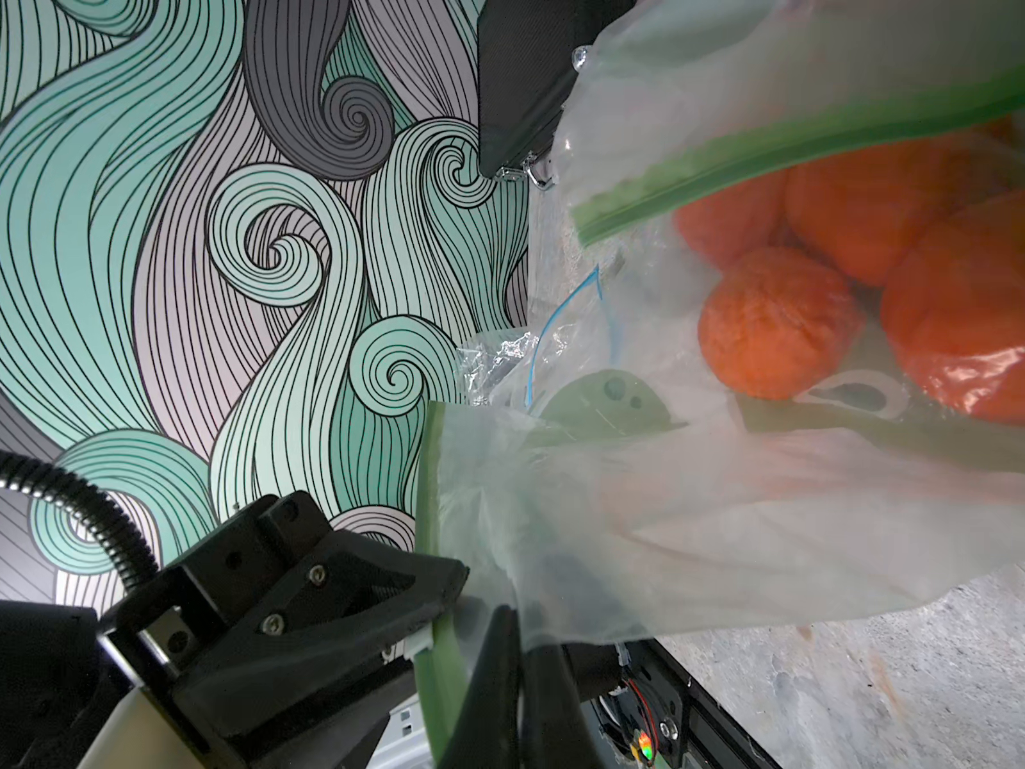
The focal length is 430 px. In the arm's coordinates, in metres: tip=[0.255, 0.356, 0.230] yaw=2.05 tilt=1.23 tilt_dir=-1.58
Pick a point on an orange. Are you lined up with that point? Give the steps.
Orange: at (782, 318)
Going straight down, the gripper lands at: (1019, 512)
Gap right in the picture ≈ -0.046 m
Gap up in the picture ≈ 0.076 m
Picture right, in the arm's axes = (cos(yaw), sin(yaw)) = (cos(2.05), sin(2.05)) = (-0.461, 0.887)
Picture up, in the arm's axes = (-sin(yaw), cos(yaw)) = (-0.887, -0.461)
Move = gap right · picture right + gap up · picture up = -0.046 · (-0.461, 0.887) + 0.076 · (-0.887, -0.461) = (-0.046, -0.076) m
Target = tip + move = (0.255, 0.356) + (-0.046, -0.076) = (0.209, 0.280) m
Length of the move = √((-0.046)² + (-0.076)²) = 0.089 m
Lined up (within 0.02 m)? 0.089 ≥ 0.02, so no
